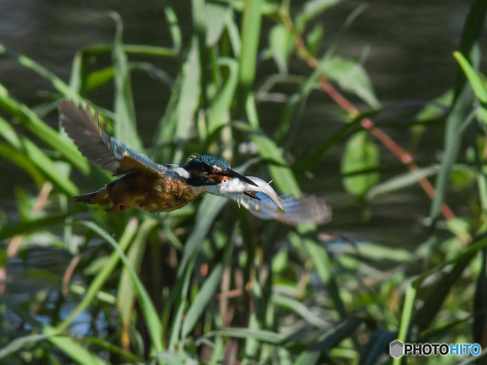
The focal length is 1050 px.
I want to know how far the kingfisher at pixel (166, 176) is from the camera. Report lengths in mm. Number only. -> 691
